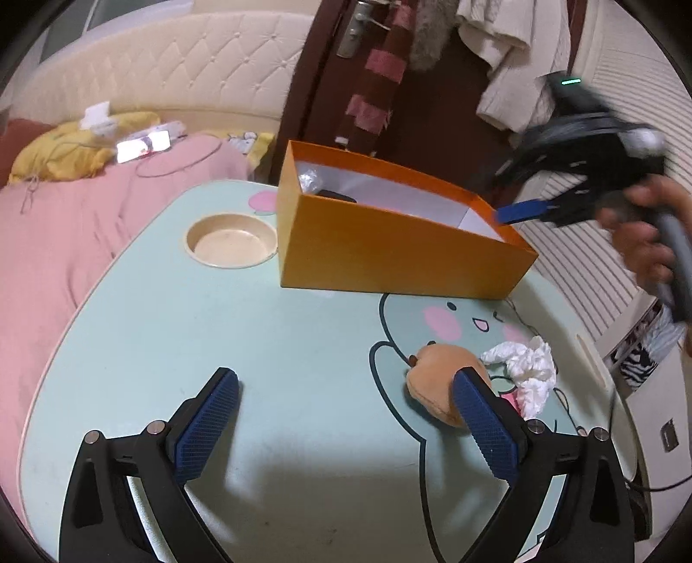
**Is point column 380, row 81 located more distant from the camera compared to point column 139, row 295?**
Yep

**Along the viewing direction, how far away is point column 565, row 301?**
Roughly 35.5 cm

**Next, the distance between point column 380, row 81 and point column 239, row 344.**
Roughly 65.8 cm

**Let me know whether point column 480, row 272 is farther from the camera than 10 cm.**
Yep

